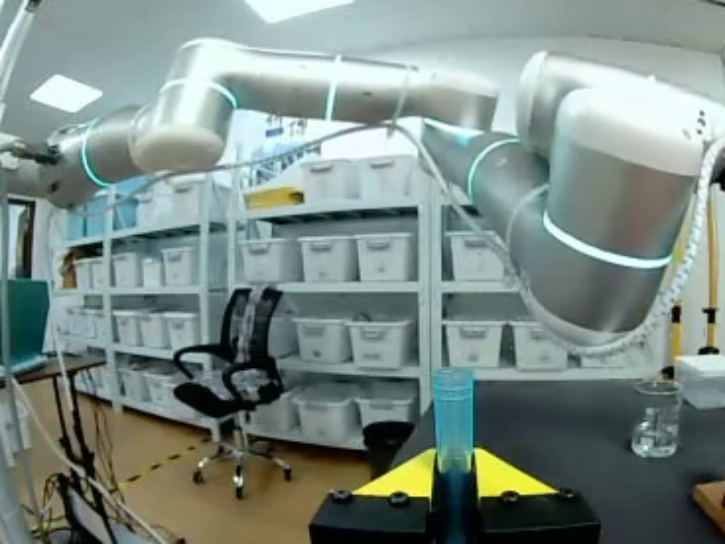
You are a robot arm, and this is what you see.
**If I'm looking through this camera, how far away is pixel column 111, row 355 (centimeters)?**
283.9 centimeters.

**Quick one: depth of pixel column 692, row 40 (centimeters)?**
180.6 centimeters.

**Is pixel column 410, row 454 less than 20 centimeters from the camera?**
Nope.

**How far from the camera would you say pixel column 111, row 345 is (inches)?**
111.8 inches.

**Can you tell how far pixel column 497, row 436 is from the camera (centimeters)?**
49.6 centimeters.

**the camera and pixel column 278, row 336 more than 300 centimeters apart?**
Nope.

